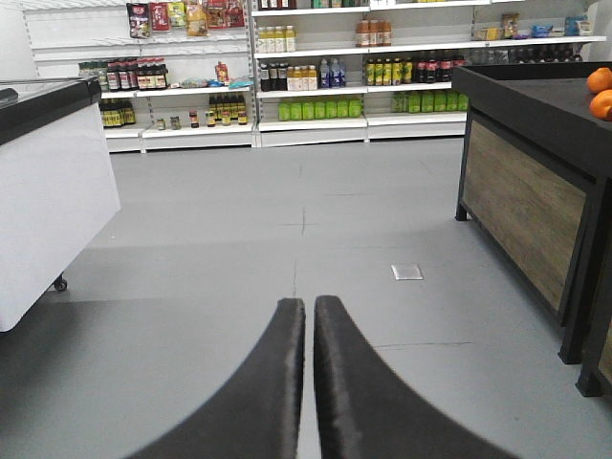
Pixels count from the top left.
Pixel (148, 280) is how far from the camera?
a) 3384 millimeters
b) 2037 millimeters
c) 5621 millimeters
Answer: b) 2037 millimeters
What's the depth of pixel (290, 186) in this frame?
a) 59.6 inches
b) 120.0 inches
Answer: b) 120.0 inches
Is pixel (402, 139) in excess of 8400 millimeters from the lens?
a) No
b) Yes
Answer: a) No
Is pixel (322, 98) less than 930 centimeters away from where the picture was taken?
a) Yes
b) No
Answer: a) Yes
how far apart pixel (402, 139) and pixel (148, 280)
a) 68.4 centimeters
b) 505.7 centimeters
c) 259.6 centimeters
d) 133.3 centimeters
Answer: c) 259.6 centimeters
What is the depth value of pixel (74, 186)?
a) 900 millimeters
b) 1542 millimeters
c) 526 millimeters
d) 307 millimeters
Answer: b) 1542 millimeters
